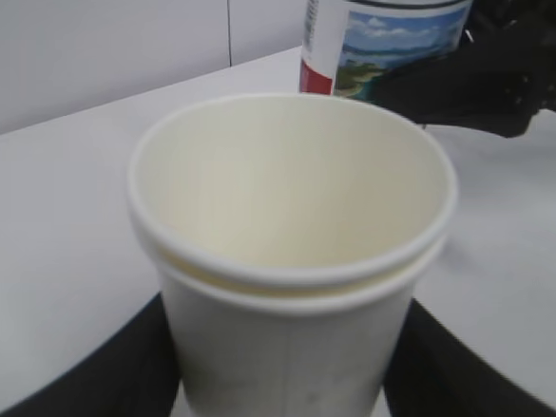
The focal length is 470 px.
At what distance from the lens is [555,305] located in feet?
0.802

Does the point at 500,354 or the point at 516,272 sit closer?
the point at 500,354

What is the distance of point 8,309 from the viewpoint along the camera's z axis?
23.0 centimetres

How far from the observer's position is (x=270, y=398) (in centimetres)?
9.3

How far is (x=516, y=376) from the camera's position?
209 mm

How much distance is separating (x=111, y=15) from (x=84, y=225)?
0.229m

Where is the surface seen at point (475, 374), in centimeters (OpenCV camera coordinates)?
(3.5, 2.9, 8.4)

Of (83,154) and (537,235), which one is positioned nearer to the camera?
(537,235)

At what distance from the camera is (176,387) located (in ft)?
0.367

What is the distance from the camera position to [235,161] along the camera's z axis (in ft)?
0.386

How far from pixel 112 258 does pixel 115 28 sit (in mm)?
259

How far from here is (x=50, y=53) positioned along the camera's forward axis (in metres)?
0.395

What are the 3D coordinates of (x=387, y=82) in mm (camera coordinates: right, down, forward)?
(44, -50, 185)

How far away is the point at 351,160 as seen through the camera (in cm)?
11.7

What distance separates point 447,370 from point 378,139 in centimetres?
5.3

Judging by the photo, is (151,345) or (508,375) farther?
(508,375)

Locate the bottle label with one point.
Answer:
[389,36]

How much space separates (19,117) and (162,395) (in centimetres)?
37.8
